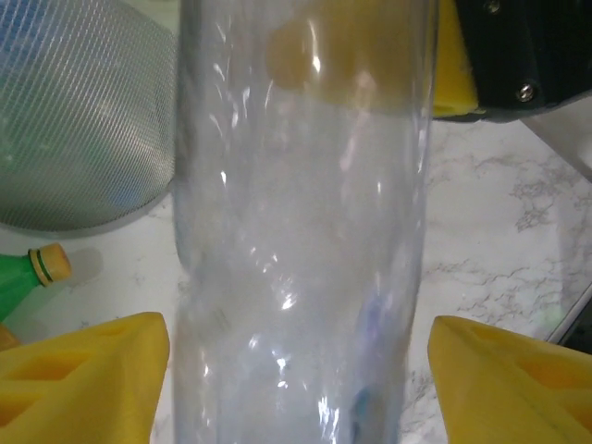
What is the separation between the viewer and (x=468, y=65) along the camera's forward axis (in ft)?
0.363

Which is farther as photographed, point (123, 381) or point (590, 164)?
point (590, 164)

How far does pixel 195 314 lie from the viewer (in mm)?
318

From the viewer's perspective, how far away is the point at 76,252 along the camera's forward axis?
32.7 centimetres

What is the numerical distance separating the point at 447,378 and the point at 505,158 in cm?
51.8

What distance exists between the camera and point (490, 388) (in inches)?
2.59

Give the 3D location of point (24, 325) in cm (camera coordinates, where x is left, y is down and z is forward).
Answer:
(22.0, 8.5, 29.1)

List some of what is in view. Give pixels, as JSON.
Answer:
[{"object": "clear plastic bottle", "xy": [296, 231]}]

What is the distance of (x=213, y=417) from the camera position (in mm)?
288

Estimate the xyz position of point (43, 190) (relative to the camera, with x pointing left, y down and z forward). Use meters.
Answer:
(0.183, -0.022, 0.260)

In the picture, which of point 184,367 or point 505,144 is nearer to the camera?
point 184,367

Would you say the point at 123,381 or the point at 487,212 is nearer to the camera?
the point at 123,381

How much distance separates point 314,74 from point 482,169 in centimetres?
45.1

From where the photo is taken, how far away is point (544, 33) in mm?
102

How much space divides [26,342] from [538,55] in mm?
367

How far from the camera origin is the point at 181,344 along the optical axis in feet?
1.018

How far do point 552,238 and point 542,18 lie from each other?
44.8cm

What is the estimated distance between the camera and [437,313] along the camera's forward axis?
1.223 ft
